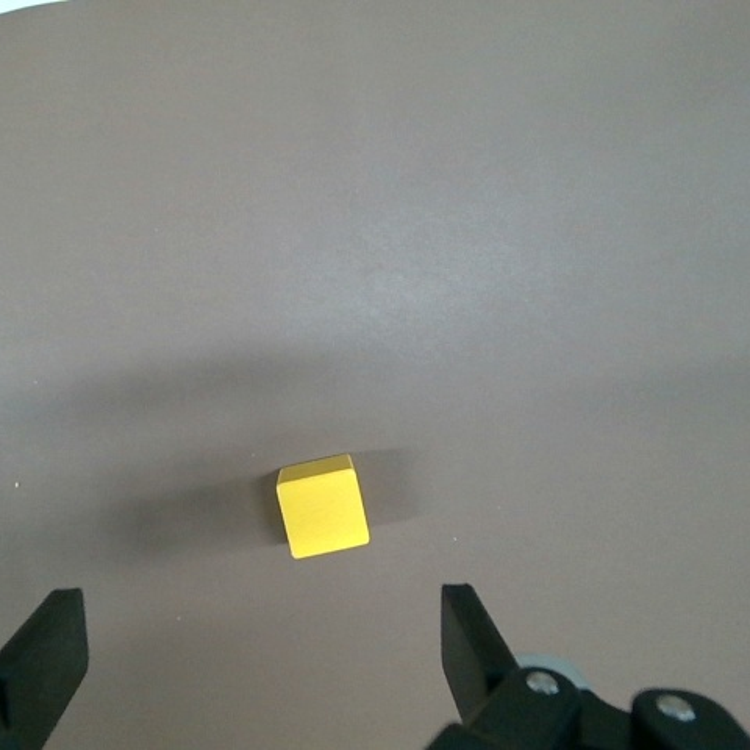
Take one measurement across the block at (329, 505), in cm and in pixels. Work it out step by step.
True span ≈ 5.1 cm
Edge pixels: (282, 516), (362, 498)
Span in the image = sqrt((362 - 282)^2 + (516 - 498)^2) = 82 px
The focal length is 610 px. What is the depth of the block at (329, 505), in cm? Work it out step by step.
Depth = focal length * true span / span in the image = 610 * 5.1 / 82 = 37.9 cm
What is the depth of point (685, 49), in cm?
39.8
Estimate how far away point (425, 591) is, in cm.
43.1
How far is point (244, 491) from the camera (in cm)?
42.7
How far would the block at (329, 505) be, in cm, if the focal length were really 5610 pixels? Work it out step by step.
Depth = focal length * true span / span in the image = 5610 * 5.1 / 82 = 348.9 cm
